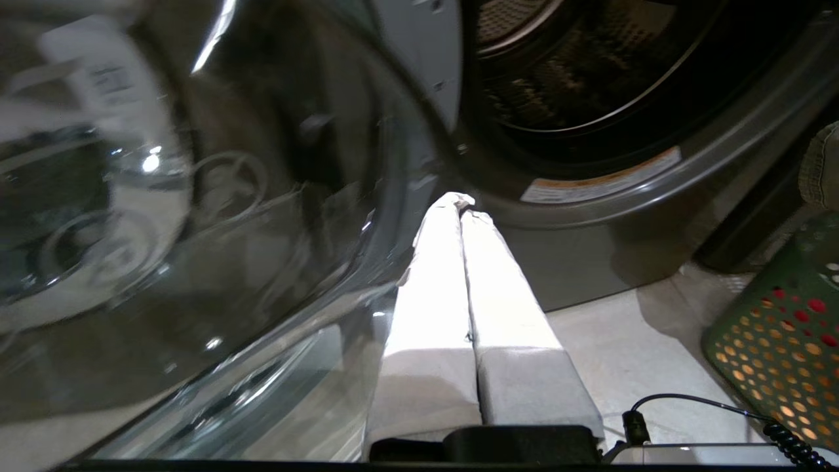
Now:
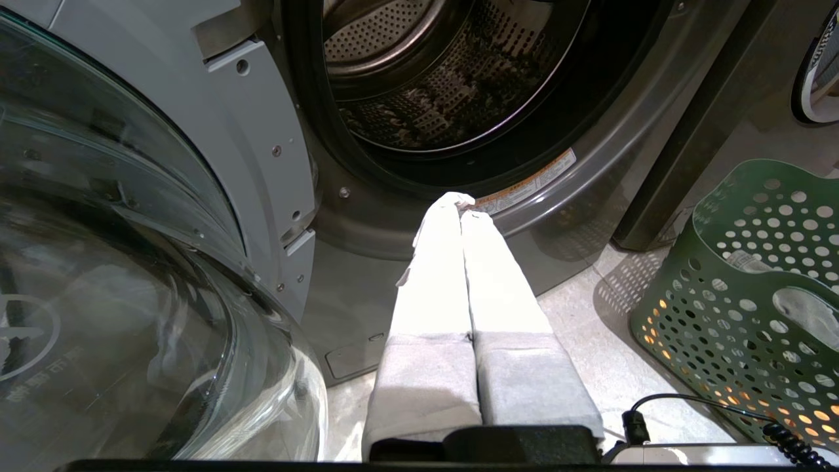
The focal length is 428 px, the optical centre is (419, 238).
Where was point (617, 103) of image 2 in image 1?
[727, 113]
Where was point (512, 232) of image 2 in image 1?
[598, 225]
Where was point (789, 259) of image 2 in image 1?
out of view
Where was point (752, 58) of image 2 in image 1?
out of view
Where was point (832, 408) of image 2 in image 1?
out of view
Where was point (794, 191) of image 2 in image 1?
out of view
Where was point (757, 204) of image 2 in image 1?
out of view
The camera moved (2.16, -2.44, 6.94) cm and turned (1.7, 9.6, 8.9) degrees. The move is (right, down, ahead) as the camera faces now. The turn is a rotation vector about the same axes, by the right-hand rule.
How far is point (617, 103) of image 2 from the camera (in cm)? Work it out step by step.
Match in image 1: (727, 113)
Lens distortion: small
Corrected for the turn = (727, 113) rotated by (-1.7, -9.6, -8.9) degrees = (608, 101)
Shift in x = 608 - 617 = -9 px, too small to triangulate
Depth ≈ 59.2 cm
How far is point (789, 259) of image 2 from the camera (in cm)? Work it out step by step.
Match in image 1: out of view, so can't triangulate
Depth ≈ 75.6 cm
